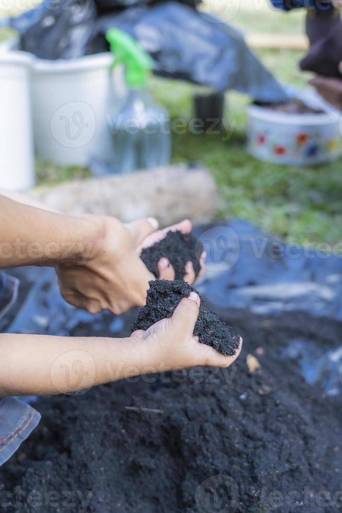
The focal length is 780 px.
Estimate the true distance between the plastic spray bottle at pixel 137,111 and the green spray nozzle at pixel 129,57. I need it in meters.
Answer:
0.107 meters.
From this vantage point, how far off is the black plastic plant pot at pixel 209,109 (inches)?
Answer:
70.7 inches.
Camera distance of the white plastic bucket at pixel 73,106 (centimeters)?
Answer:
148.4 centimeters.
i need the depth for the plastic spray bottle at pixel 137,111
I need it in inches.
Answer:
58.7 inches.
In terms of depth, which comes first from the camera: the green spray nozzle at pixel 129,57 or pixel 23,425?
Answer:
Pixel 23,425.
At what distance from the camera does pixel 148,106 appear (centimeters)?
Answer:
150.5 centimeters.
